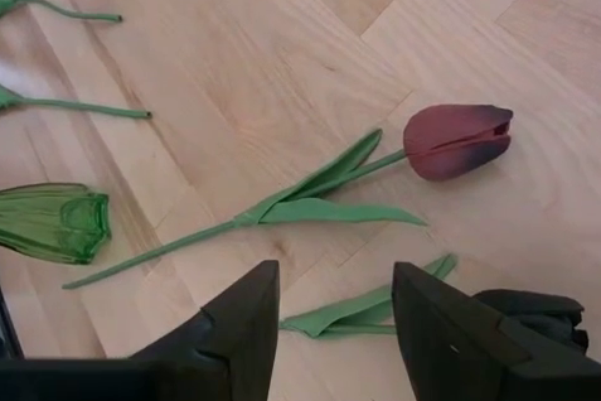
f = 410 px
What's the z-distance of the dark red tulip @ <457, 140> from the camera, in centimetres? Approx. 17.1 centimetres
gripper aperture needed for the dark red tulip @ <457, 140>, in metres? Approx. 0.030 metres
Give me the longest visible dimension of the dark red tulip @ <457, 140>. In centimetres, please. Approx. 4.3 centimetres
